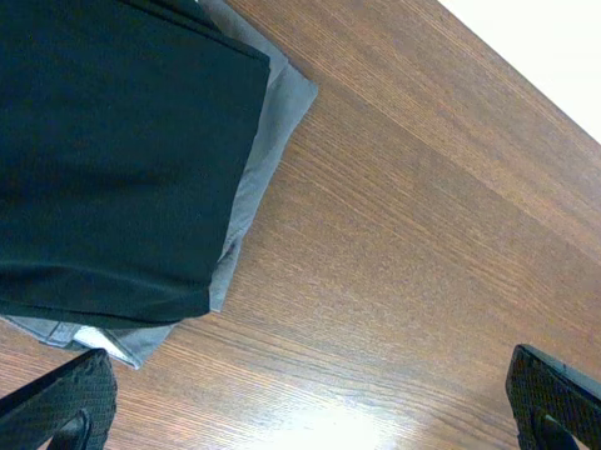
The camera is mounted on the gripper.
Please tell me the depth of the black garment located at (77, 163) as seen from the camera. 8.8 in
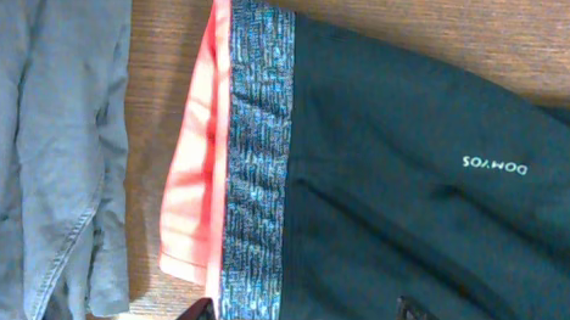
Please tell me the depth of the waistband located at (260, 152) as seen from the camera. 9.8 in
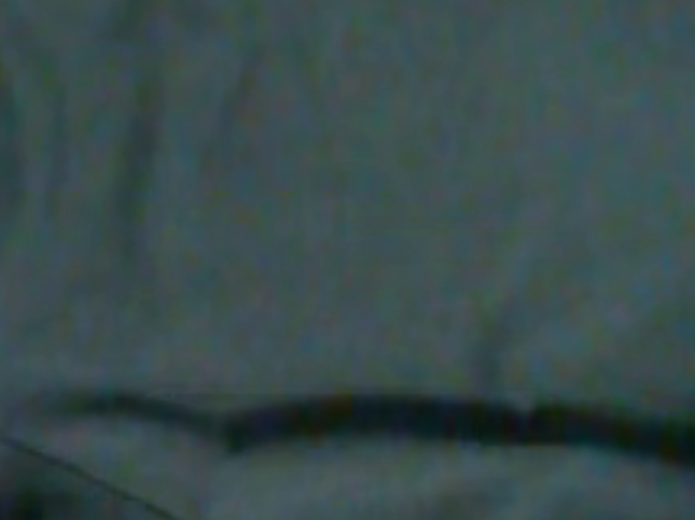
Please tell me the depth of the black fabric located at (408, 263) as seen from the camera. 11.3 in
